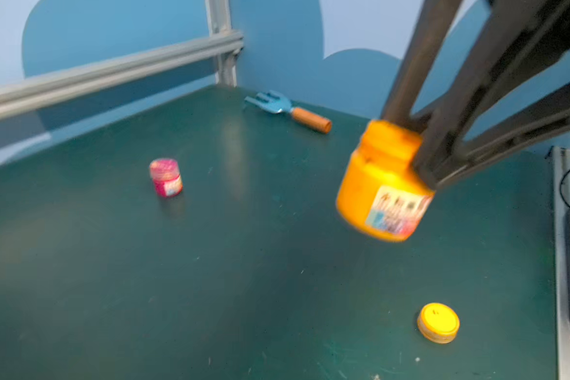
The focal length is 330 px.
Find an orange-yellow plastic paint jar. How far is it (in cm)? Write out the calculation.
Pixel: (384, 197)
Edges: (369, 234), (410, 131)
Size in pixels = sqrt((410 - 369)^2 + (234 - 131)^2) = 111 px
Physical size ≈ 4.0 cm
Distance from the camera = focal length * physical size / size in pixels = 330 * 4.0 / 111 = 11.9 cm
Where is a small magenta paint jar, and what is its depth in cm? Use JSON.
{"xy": [163, 169], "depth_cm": 39.8}
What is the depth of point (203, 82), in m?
0.715
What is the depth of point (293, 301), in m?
0.300
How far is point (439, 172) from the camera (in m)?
0.121
